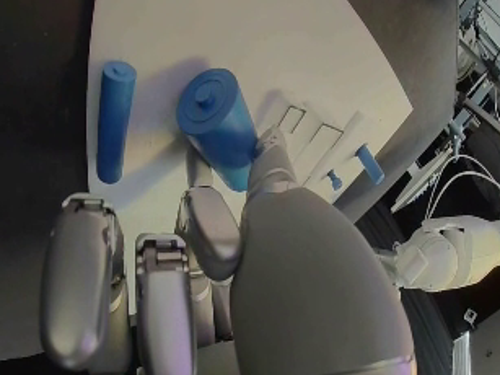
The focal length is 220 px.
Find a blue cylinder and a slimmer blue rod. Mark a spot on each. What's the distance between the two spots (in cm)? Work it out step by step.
Blue cylinder: pixel (222, 124), depth ≈ 9.3 cm
Slimmer blue rod: pixel (114, 118), depth ≈ 8.1 cm
Offset across the image ≈ 4.6 cm
Depth offset = 9.3 − 8.1 = 1.2 cm
Distance = √(offset across the image² + depth offset²) = √(4.6² + 1.2²) = 4.8 cm
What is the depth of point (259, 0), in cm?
8.8
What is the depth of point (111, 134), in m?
0.085
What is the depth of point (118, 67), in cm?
7.4
